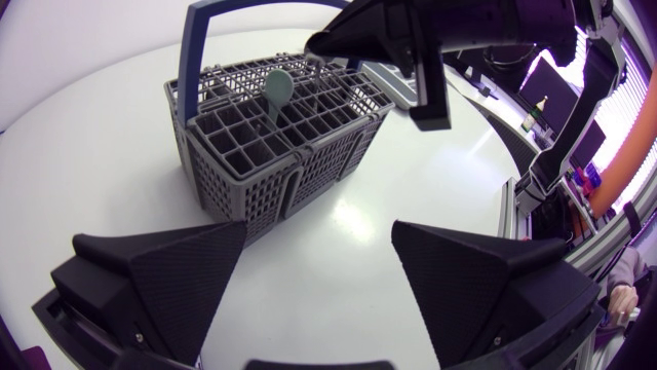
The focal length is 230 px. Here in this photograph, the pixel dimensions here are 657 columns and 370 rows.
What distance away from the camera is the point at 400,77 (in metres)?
0.632

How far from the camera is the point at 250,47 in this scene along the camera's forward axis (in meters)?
0.558

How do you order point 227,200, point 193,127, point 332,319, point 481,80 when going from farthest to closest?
point 481,80 > point 332,319 > point 227,200 > point 193,127

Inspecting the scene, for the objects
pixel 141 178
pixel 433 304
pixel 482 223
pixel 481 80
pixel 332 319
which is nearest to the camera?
pixel 433 304

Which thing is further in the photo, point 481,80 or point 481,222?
point 481,80

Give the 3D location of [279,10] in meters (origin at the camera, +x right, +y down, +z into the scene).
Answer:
(-0.141, -0.565, 0.694)

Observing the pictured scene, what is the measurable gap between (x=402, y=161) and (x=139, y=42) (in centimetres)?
69.7

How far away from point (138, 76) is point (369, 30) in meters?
0.496

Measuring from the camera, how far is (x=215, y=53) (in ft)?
1.607

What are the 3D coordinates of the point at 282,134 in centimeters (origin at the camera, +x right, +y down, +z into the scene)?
(-2.7, -2.5, 17.2)

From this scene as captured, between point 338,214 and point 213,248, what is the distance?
22.2 cm

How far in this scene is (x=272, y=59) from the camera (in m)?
0.261

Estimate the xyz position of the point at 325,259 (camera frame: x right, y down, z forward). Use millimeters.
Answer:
(8, 100, 240)

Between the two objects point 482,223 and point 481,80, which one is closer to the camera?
point 482,223

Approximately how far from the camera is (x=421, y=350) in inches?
7.17

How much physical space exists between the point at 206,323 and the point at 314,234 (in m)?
0.197

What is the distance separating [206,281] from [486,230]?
17.55 inches

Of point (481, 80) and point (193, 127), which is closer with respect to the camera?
point (193, 127)

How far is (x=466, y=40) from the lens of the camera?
0.340ft

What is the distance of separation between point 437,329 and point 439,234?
3.6 cm

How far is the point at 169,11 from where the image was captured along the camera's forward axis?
418 millimetres

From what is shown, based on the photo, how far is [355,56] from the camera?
15.4cm

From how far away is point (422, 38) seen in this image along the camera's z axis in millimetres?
107
